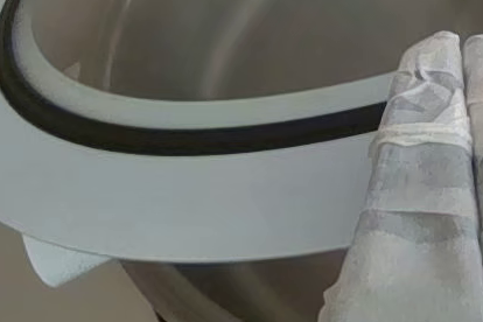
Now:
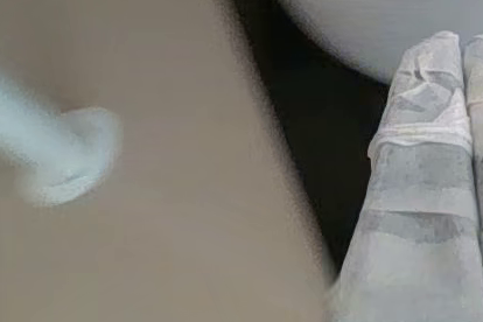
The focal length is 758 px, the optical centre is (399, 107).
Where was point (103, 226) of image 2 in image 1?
out of view
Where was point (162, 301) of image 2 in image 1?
out of view
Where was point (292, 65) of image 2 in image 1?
out of view
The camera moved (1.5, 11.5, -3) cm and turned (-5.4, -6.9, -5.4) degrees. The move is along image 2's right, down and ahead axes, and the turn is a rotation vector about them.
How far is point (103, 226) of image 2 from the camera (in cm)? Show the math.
Same point in image 1: out of view, so can't triangulate
Depth by eye ~ 38.7 cm
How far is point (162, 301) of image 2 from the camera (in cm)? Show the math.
Same point in image 1: out of view, so can't triangulate
Depth by eye ~ 35.7 cm
